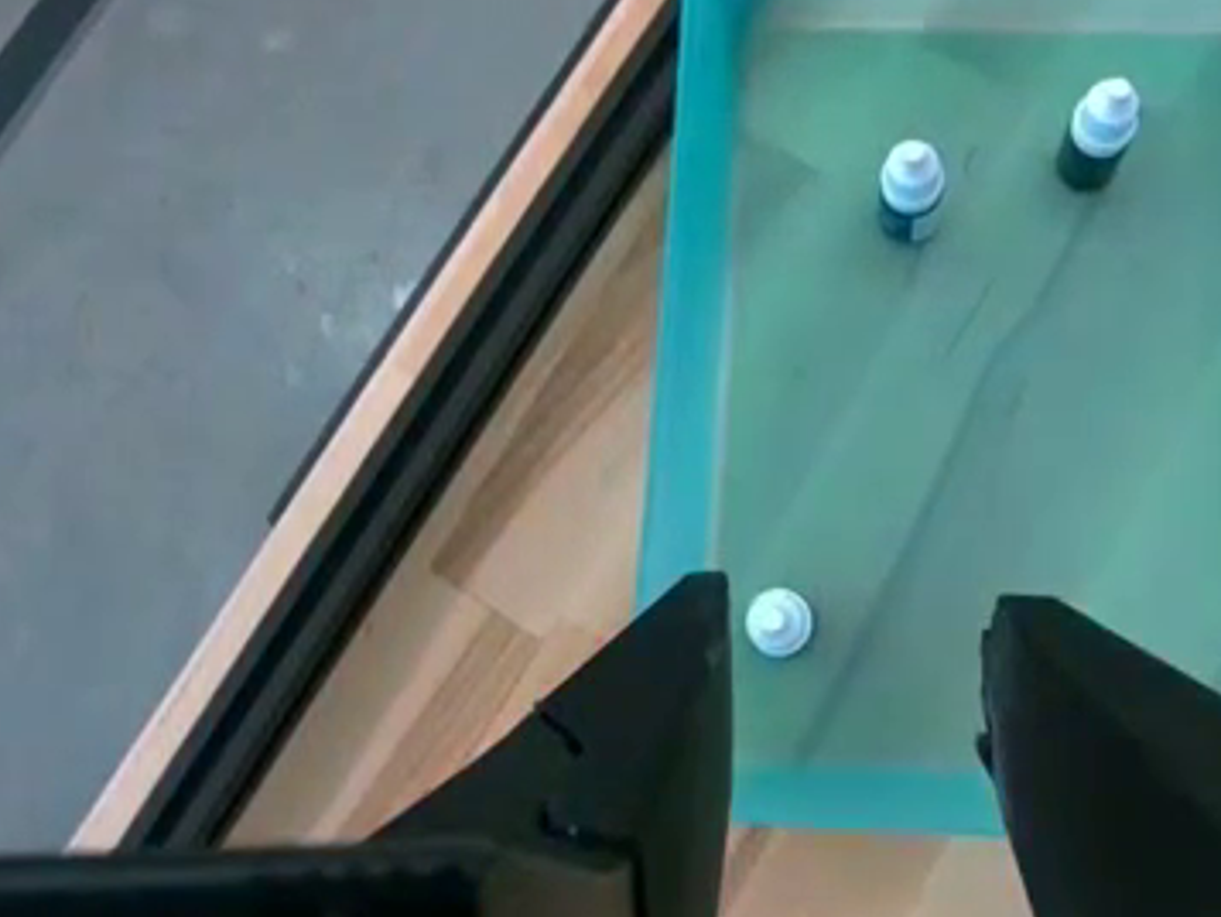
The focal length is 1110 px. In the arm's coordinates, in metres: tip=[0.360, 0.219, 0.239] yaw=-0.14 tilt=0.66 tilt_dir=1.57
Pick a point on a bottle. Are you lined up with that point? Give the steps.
Bottle: at (1106, 118)
Where the gripper would land if lowered vertically: (891, 730)
Error right in the image ≈ 0.067 m
Error up in the image ≈ 0.165 m
Image right, in the arm's axes = (cos(yaw), sin(yaw)) = (cos(-0.14), sin(-0.14)) = (0.990, -0.140)
Image up, in the arm's axes = (-sin(yaw), cos(yaw)) = (0.140, 0.990)
Move = error right · image right + error up · image up = 0.067 · (0.990, -0.140) + 0.165 · (0.140, 0.990) = (0.089, 0.154) m
Goal = tip + move = (0.360, 0.219) + (0.089, 0.154) = (0.449, 0.373) m
Distance to move = √(0.089² + 0.154²) = 0.178 m
Lined up (within 0.02 m)? 0.178 ≥ 0.02, so no
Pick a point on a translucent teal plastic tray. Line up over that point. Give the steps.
Translucent teal plastic tray: at (1068, 405)
Where the gripper would land if lowered vertically: (891, 730)
Error right in the image ≈ 0.057 m
Error up in the image ≈ 0.095 m
Image right, in the arm's axes = (cos(yaw), sin(yaw)) = (cos(-0.14), sin(-0.14)) = (0.990, -0.140)
Image up, in the arm's axes = (-sin(yaw), cos(yaw)) = (0.140, 0.990)
Move = error right · image right + error up · image up = 0.057 · (0.990, -0.140) + 0.095 · (0.140, 0.990) = (0.070, 0.086) m
Goal = tip + move = (0.360, 0.219) + (0.070, 0.086) = (0.430, 0.305) m
Distance to move = √(0.070² + 0.086²) = 0.111 m
Lined up to begin with (within 0.02 m)? 0.111 ≥ 0.02, so no
